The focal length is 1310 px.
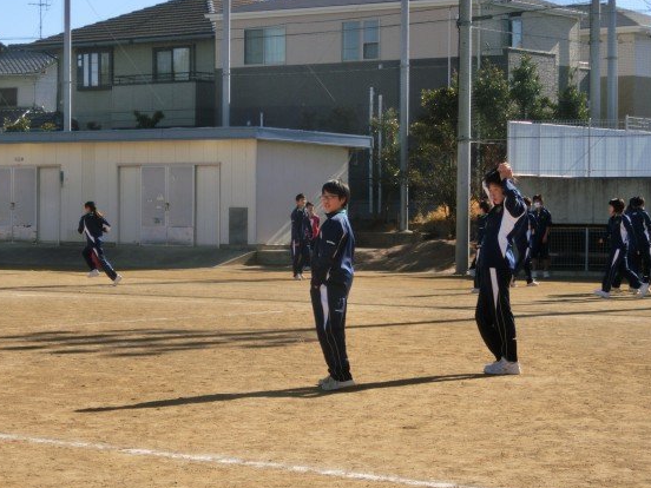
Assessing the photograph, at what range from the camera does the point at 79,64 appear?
61.4 meters

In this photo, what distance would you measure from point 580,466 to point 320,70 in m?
45.2

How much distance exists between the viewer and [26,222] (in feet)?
139

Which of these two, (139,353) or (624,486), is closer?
(624,486)

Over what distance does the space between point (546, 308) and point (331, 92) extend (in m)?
31.6

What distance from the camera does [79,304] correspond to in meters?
21.1

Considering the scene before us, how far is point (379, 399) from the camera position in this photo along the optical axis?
10971 mm

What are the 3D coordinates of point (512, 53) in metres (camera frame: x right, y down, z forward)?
(6.84, -6.97, 48.22)

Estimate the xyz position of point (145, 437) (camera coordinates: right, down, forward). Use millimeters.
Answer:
(-1238, 1335, 9007)

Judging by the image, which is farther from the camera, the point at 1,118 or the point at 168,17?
the point at 1,118

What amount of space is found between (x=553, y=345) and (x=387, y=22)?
120 ft

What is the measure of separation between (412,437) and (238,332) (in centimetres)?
759

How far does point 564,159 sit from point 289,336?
20.9 m

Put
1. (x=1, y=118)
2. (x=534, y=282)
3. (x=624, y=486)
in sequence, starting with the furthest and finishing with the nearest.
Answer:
(x=1, y=118) → (x=534, y=282) → (x=624, y=486)

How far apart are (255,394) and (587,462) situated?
3.70 m

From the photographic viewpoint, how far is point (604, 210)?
33906mm

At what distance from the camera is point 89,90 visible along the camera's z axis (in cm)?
6045

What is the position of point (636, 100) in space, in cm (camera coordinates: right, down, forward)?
(1325, -611, 5628)

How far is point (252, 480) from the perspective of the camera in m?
7.62

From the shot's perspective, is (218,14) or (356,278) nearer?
(356,278)

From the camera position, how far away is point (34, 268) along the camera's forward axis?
36158 mm

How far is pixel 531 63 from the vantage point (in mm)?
46469

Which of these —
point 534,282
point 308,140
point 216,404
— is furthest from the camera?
point 308,140
